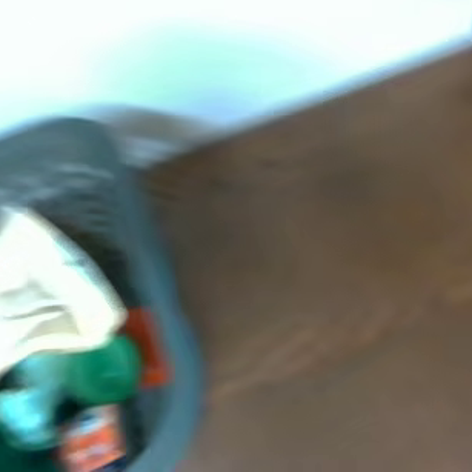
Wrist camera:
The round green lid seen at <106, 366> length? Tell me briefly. About 7.4 centimetres.
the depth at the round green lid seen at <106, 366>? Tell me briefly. Maybe 46.9 centimetres.
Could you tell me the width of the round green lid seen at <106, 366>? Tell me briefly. Looks like 5.0 centimetres.
